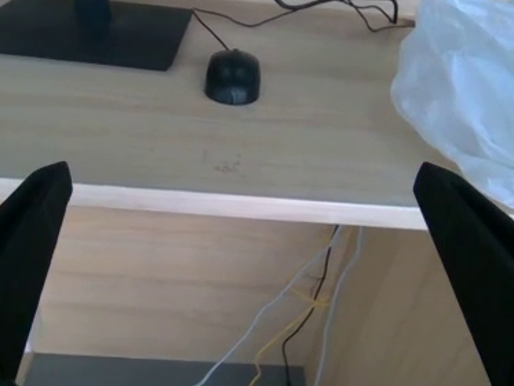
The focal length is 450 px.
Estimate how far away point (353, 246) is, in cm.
92.0
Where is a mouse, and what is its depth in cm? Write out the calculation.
Location: (233, 66)
Opposite edges: (206, 77), (259, 77)
Size in the image = 259 − 206 = 53 px
Actual size ≈ 5.1 cm
Distance from the camera = focal length × actual size ÷ size in the image = 450 × 5.1 ÷ 53 = 43.3 cm
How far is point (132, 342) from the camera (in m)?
1.197
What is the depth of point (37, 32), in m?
0.510
